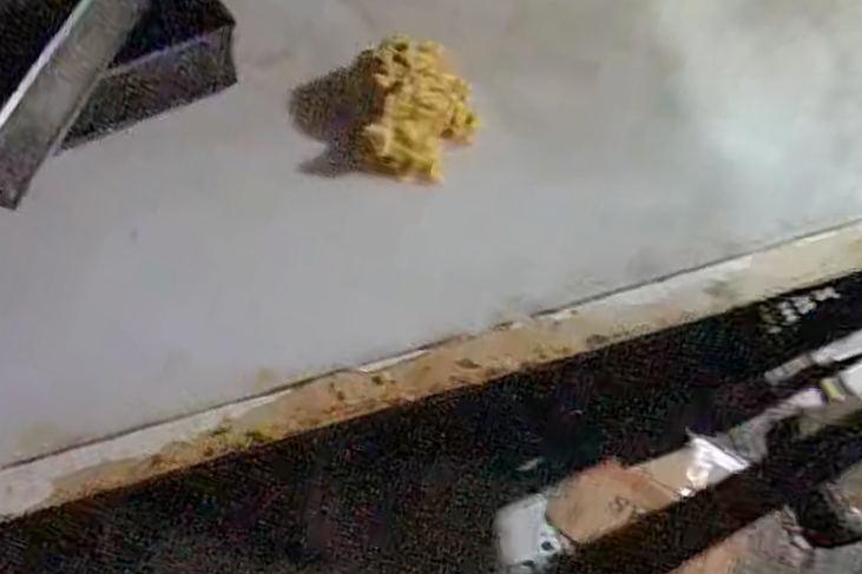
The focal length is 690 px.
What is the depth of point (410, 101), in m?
0.604
